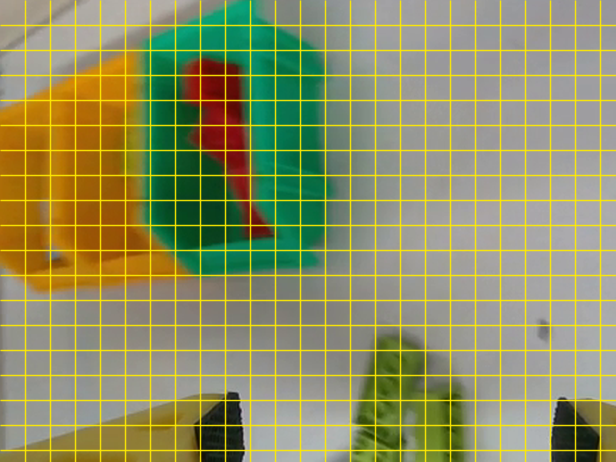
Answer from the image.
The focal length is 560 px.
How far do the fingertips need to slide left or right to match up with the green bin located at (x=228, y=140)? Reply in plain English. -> 13 centimetres left, approximately.
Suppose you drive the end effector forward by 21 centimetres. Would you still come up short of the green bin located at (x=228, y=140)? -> yes
